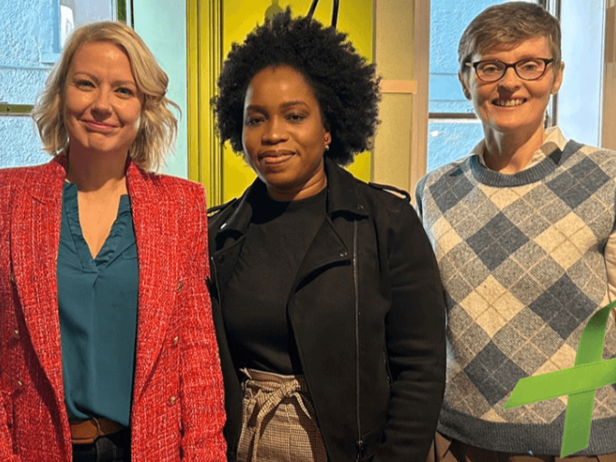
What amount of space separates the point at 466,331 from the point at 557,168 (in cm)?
45

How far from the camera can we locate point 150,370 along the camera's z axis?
1.31 metres

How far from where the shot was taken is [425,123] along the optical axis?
9.29 ft

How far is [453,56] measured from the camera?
3.05 meters

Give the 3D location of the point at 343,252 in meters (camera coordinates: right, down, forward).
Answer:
(0.08, 0.05, 1.42)

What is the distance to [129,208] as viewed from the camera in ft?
4.66

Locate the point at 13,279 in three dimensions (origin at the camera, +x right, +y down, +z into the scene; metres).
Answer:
(-0.59, 0.10, 1.30)

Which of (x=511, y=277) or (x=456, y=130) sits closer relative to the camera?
(x=511, y=277)

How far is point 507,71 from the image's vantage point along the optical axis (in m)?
1.56

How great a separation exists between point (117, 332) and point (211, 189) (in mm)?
1278

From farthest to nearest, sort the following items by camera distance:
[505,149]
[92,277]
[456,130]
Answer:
[456,130]
[505,149]
[92,277]

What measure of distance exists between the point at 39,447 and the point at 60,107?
710 millimetres

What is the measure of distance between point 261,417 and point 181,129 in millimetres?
1432

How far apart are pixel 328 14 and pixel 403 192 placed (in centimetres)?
129

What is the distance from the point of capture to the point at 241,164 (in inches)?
101

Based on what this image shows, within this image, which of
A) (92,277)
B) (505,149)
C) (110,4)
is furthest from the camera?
(110,4)

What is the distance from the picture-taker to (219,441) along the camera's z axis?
1374 mm

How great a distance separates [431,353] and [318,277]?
298 millimetres

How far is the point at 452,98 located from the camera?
306 centimetres

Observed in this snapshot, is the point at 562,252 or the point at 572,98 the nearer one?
the point at 562,252

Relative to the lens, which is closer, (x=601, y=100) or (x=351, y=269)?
(x=351, y=269)

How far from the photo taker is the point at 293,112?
1446mm

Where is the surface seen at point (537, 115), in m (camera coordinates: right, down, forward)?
(0.56, -0.28, 1.58)
